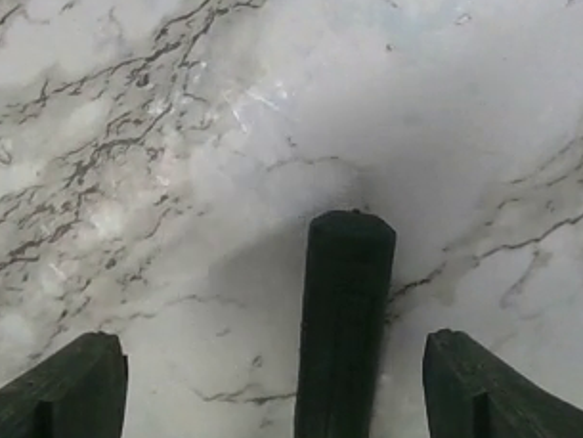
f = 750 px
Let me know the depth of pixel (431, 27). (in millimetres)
157 mm
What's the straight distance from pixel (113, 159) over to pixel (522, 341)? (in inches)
4.0 in
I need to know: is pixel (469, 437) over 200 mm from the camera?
no
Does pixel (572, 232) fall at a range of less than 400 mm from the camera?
yes
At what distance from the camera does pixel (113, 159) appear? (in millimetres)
177 mm
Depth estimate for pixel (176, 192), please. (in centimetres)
17.6 cm
